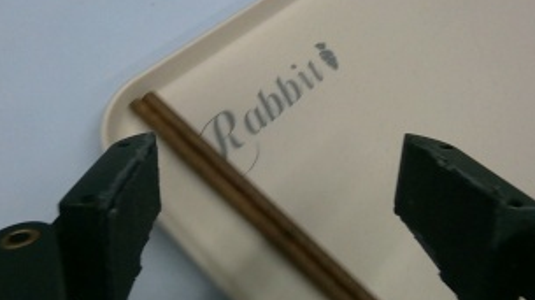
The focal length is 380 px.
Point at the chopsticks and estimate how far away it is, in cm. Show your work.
Pixel: (260, 211)
Edges: (266, 237), (285, 216)
Span in pixels = √((285 − 266)² + (237 − 216)²) = 28 px
True span ≈ 1.2 cm
Distance = focal length × true span ÷ span in pixels = 380 × 1.2 ÷ 28 = 16.3 cm
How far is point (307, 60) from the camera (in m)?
0.214
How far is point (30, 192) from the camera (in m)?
0.167
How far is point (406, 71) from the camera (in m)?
0.214
